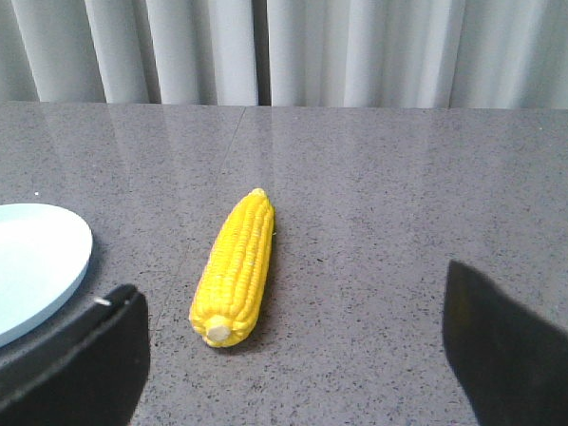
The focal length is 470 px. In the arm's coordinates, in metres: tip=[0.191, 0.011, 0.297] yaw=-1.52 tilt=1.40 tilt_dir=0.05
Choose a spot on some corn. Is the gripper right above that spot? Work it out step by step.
Corn: at (223, 312)
Where the gripper would land: below the image
Error right in the image ≈ -0.057 m
Error up in the image ≈ 0.146 m
Image right, in the arm's axes = (cos(yaw), sin(yaw)) = (cos(-1.52), sin(-1.52)) = (0.051, -0.999)
Image up, in the arm's axes = (-sin(yaw), cos(yaw)) = (0.999, 0.051)
Move = error right × image right + error up × image up = -0.057 × (0.051, -0.999) + 0.146 × (0.999, 0.051) = (0.143, 0.064) m
New position = tip + move = (0.191, 0.011) + (0.143, 0.064) = (0.334, 0.075) m
Length of the move = √(0.143² + 0.064²) = 0.157 m
Lined up (within 0.02 m)? 0.157 ≥ 0.02, so no
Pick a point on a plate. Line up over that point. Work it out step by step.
Plate: at (40, 242)
Where the gripper would land: below the image
Error right in the image ≈ -0.247 m
Error up in the image ≈ 0.270 m
Image right, in the arm's axes = (cos(yaw), sin(yaw)) = (cos(-1.52), sin(-1.52)) = (0.051, -0.999)
Image up, in the arm's axes = (-sin(yaw), cos(yaw)) = (0.999, 0.051)
Move = error right × image right + error up × image up = -0.247 × (0.051, -0.999) + 0.270 × (0.999, 0.051) = (0.257, 0.261) m
New position = tip + move = (0.191, 0.011) + (0.257, 0.261) = (0.448, 0.272) m
Length of the move = √(0.257² + 0.261²) = 0.366 m
Already lined up (within 0.02 m)? 0.366 ≥ 0.02, so no
